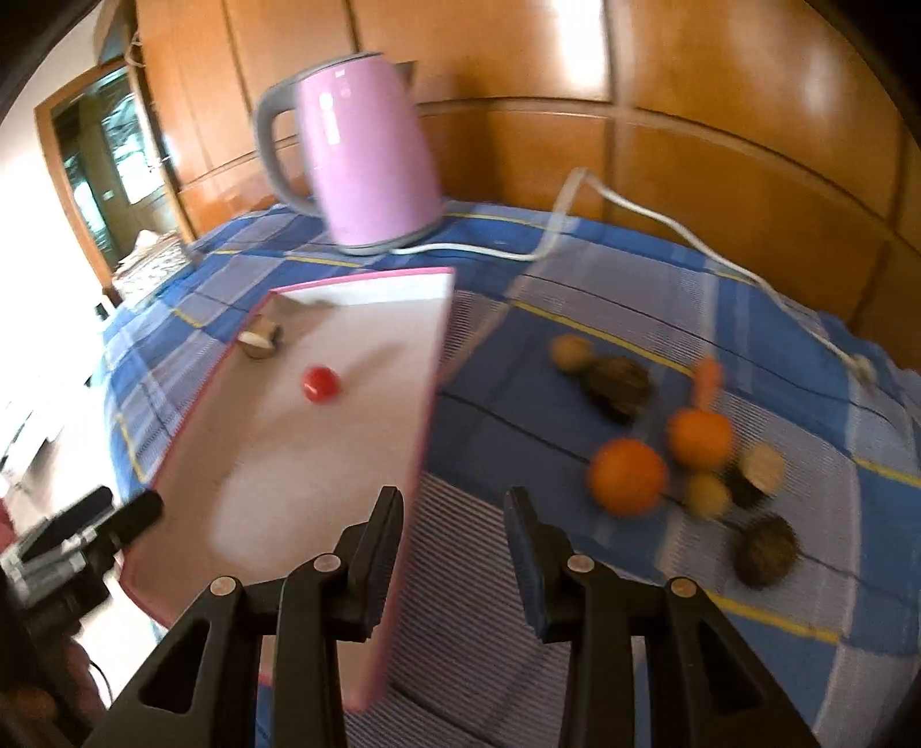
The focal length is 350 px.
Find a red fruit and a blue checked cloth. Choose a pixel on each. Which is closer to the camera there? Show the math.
Red fruit: pixel (321, 382), depth ~ 22.9 cm
Blue checked cloth: pixel (471, 676), depth ~ 12.1 cm
Compare the depths: 12.1 < 22.9
Closer to the camera: blue checked cloth
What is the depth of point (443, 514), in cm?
17.5
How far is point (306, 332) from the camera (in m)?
0.288
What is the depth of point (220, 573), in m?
0.157
